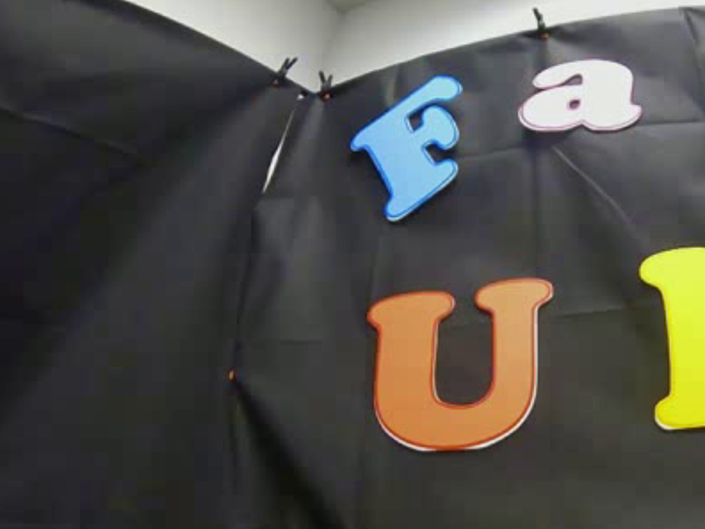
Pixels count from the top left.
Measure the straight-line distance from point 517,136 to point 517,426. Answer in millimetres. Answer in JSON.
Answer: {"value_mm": 614}
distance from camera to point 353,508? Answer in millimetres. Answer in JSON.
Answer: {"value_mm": 822}
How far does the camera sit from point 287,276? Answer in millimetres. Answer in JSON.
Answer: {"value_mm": 1036}
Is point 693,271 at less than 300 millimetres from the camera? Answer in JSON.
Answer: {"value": false}
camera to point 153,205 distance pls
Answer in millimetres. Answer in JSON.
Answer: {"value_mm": 969}
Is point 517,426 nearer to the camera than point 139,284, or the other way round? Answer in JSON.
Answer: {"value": "point 517,426"}
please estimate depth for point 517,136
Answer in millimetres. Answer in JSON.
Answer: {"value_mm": 1039}
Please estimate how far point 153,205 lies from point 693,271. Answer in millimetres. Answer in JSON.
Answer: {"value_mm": 902}
